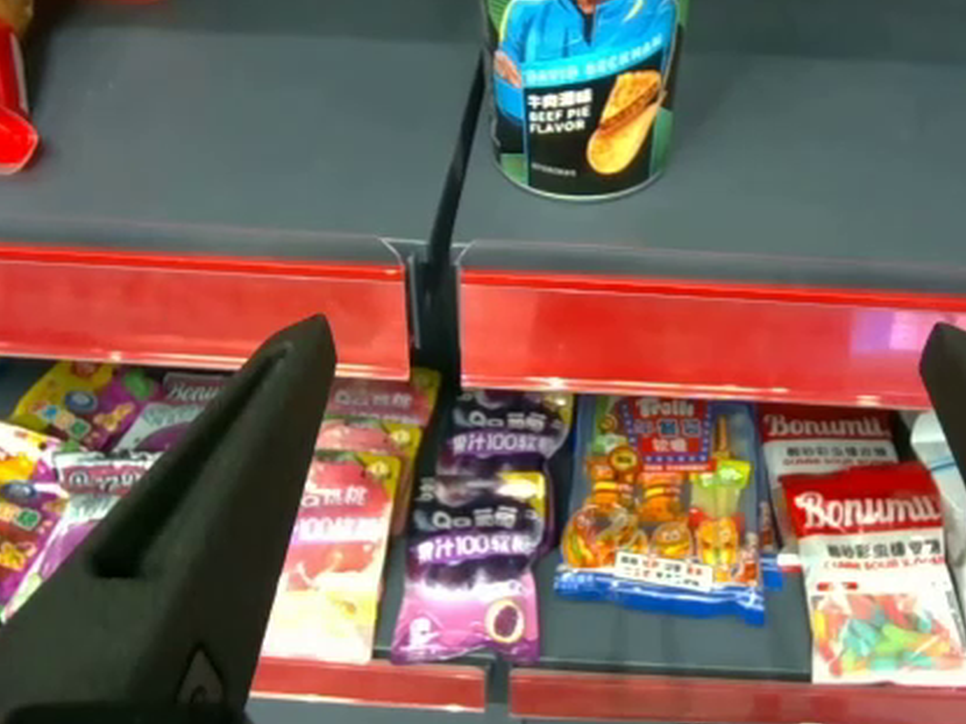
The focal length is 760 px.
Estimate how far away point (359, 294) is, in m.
0.248
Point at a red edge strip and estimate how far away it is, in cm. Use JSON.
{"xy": [555, 694], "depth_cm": 56.9}
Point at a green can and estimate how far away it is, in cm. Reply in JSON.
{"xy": [585, 5], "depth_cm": 21.3}
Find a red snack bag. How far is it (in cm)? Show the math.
Location: (864, 508)
Edges: (861, 466), (895, 682)
Size in the image = sqrt((895 - 861)^2 + (682 - 466)^2) = 219 px
Actual size: about 16.6 cm
Distance = focal length * actual size / size in the image = 760 * 16.6 / 219 = 57.6 cm
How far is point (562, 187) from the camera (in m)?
0.258
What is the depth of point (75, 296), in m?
0.259
